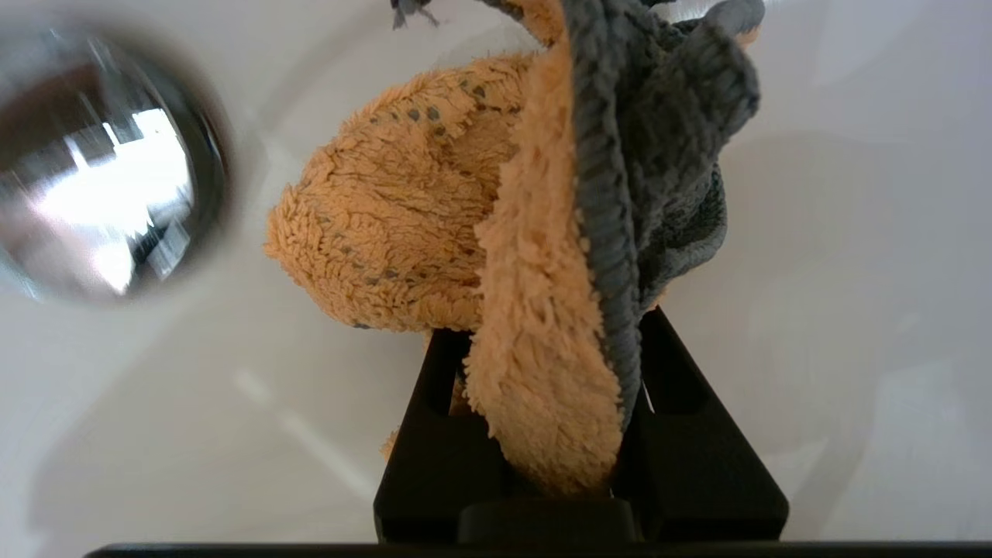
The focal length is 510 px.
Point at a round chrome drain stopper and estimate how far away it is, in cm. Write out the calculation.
Location: (100, 170)
Opposite edges: (115, 34), (115, 300)
Apparent span = 300 - 34 = 266 px
Actual span ≈ 7.4 cm
Depth = focal length * actual span / apparent span = 510 * 7.4 / 266 = 14.2 cm
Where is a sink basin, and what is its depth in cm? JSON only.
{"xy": [852, 270], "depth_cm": 13.5}
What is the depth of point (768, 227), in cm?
13.3
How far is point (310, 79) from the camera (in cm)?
13.4
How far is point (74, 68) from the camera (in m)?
0.132
